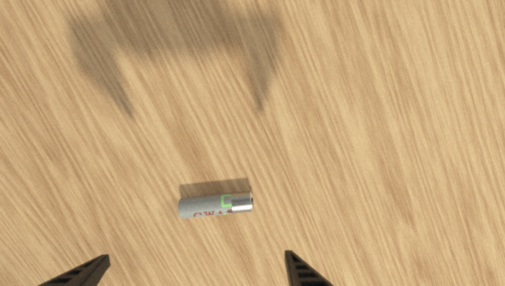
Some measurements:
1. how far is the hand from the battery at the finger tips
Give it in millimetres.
57 millimetres
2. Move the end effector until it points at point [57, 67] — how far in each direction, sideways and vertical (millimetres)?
left 103 millimetres and up 89 millimetres
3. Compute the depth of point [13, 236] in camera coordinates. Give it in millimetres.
189 millimetres
